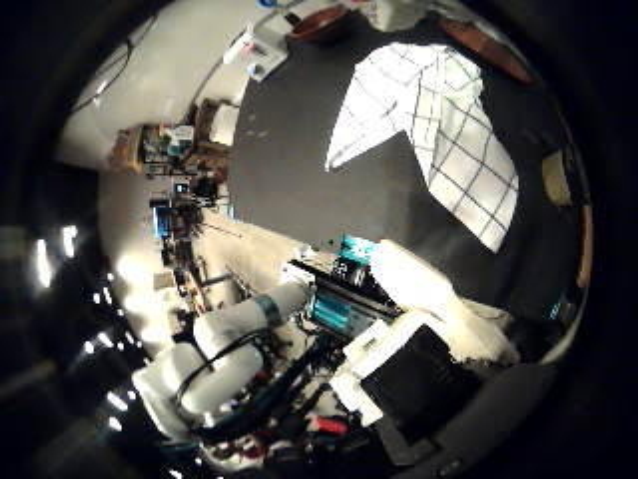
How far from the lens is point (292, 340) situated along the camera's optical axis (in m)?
1.69

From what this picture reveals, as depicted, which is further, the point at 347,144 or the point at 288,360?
the point at 288,360

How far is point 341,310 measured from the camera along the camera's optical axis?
0.41 metres

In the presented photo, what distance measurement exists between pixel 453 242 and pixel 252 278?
88.28 inches

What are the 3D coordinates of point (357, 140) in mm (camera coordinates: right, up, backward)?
(75, 177, -248)

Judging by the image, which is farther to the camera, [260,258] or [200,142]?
[260,258]

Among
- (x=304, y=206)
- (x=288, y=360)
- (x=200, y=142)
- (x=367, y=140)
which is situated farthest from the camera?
(x=288, y=360)

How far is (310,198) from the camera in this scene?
0.34 m

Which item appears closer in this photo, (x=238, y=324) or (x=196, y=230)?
(x=238, y=324)

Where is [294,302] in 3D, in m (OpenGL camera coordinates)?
(-0.066, -0.188, -0.410)

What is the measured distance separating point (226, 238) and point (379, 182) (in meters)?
2.74

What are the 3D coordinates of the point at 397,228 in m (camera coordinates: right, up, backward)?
(0.137, 0.013, -0.240)

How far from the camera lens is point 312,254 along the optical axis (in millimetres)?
1163

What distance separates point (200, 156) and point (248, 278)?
67.49 inches

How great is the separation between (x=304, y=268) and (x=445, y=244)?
382 mm

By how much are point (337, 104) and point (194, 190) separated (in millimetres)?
3355

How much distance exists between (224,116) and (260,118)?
0.70 m

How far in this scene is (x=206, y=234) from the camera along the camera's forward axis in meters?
3.09

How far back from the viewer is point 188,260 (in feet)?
12.57

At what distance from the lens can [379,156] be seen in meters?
0.24

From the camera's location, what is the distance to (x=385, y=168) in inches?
9.36

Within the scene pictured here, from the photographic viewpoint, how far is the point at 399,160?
22.2 cm

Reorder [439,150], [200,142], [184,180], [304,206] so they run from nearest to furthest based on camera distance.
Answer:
[439,150] < [304,206] < [200,142] < [184,180]
